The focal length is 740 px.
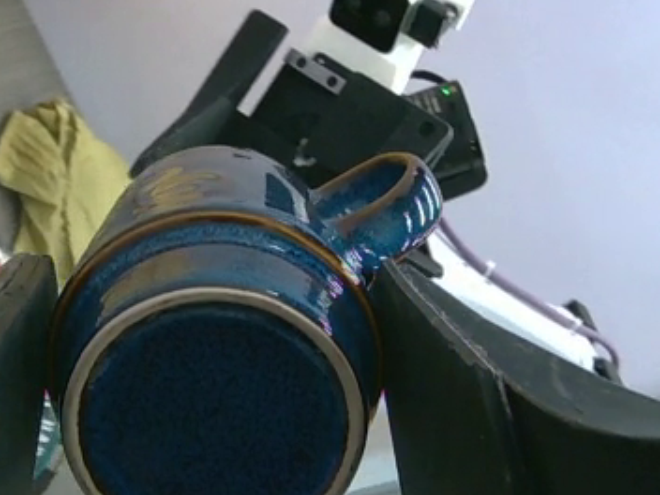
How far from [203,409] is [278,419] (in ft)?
0.040

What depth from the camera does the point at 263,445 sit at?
122 mm

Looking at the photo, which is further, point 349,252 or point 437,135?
point 437,135

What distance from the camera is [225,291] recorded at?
111 mm

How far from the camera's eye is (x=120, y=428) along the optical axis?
0.382 ft

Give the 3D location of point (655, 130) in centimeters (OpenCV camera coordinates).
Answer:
(36.1, -13.3, 86.4)

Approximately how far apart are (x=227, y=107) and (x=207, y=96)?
15mm

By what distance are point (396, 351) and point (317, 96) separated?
27.8 centimetres

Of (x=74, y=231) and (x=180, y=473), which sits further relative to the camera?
(x=74, y=231)

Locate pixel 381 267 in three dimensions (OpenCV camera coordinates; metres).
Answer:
(0.009, 0.003, 0.142)

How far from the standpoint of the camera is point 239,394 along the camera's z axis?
118 mm

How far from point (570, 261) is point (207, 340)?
87.5 centimetres

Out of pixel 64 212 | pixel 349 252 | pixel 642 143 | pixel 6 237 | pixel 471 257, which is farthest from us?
pixel 642 143

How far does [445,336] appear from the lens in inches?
4.09

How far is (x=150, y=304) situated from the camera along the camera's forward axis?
11.0 centimetres

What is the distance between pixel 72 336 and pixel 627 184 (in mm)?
866

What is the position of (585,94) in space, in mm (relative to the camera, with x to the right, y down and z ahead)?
(285, -173, 856)

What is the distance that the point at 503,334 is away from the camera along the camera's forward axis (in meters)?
0.105

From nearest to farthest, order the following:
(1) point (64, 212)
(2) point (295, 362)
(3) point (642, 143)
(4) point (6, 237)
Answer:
1. (2) point (295, 362)
2. (4) point (6, 237)
3. (1) point (64, 212)
4. (3) point (642, 143)

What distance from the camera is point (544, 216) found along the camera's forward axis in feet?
3.000

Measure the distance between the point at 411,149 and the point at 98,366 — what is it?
0.284 m

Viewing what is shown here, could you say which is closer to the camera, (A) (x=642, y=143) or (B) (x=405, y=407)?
(B) (x=405, y=407)

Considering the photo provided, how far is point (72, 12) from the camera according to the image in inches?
33.74
